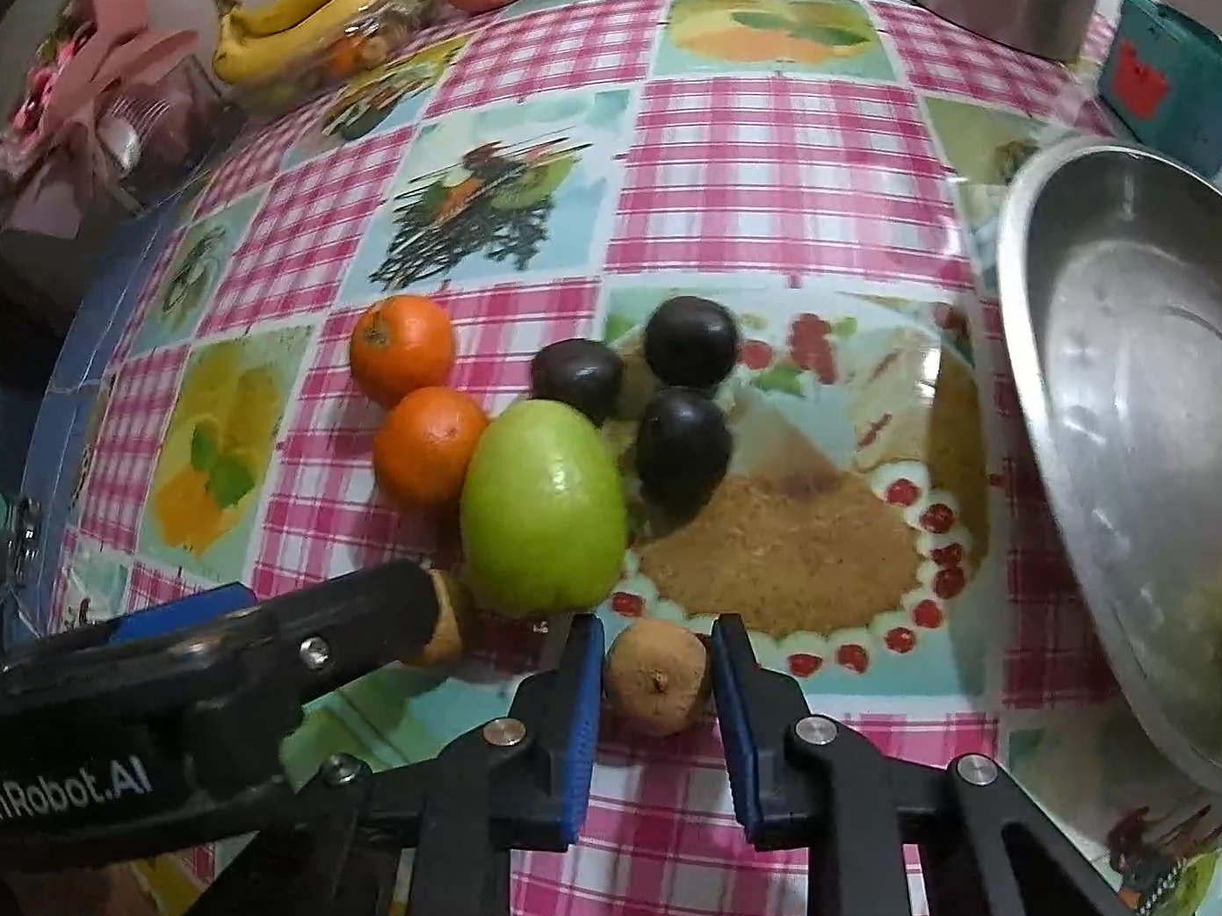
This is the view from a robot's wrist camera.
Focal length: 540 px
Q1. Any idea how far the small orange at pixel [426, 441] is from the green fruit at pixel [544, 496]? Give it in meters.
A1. ~0.037 m

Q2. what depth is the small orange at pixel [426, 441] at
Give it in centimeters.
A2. ~12.1 cm

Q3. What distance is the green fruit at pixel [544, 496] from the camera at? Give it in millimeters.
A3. ~108 mm

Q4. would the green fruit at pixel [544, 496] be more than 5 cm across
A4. Nope

